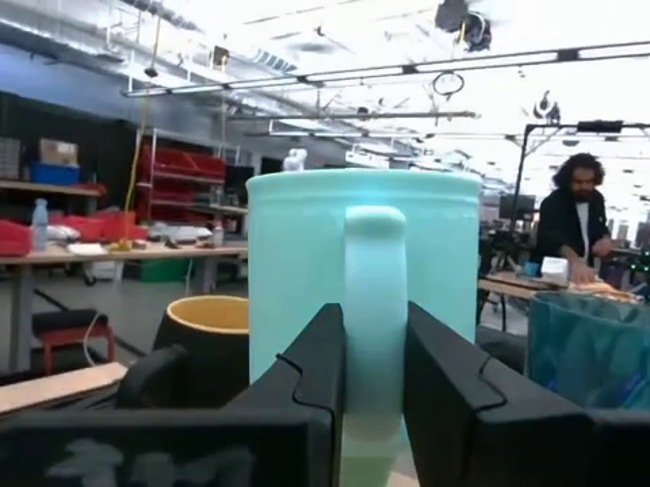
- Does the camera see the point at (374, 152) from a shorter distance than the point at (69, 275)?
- Nope
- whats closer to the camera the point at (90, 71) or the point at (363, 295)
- The point at (363, 295)
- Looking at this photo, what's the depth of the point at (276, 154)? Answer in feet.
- About 17.9 ft
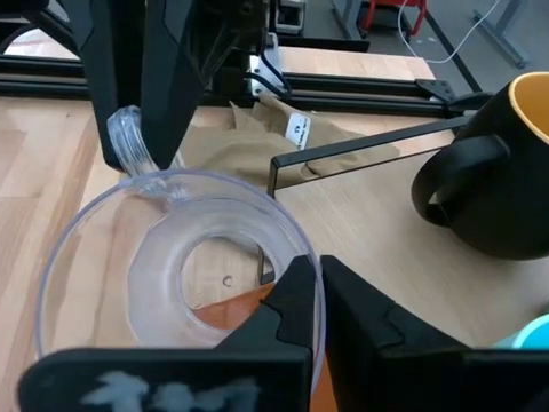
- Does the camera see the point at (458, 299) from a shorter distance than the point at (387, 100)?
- Yep
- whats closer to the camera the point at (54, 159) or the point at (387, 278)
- The point at (387, 278)
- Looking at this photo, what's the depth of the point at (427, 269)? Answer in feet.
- About 0.9 ft
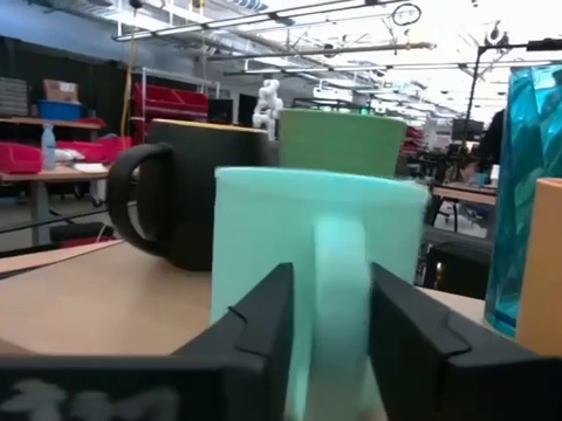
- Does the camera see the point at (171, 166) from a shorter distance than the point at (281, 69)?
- Yep
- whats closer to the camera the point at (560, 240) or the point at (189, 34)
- The point at (560, 240)
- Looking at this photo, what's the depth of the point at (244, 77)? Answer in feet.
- About 17.1 ft
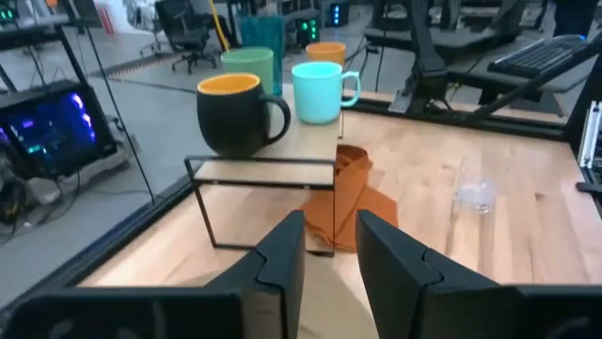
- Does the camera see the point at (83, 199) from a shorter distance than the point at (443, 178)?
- Nope
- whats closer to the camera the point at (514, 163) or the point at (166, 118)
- The point at (514, 163)
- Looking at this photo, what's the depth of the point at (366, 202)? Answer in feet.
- About 1.9 ft
